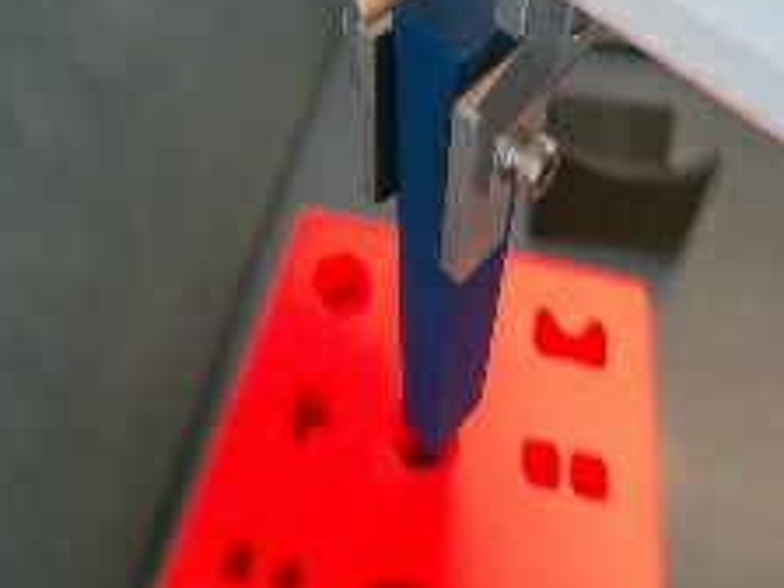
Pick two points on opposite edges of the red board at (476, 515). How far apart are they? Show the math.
Physical size ≈ 22.9 cm
Opposite edges: (210, 458), (658, 554)
Size in the image = √((658 − 210)² + (554 − 458)²) = 458 px
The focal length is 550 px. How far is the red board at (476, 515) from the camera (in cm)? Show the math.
Depth = focal length × physical size ÷ size in the image = 550 × 22.9 ÷ 458 = 27.5 cm
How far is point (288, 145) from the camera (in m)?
0.479
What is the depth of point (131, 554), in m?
0.303
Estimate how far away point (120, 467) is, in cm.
30.9
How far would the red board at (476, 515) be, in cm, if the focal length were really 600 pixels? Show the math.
Depth = focal length × physical size ÷ size in the image = 600 × 22.9 ÷ 458 = 30.0 cm
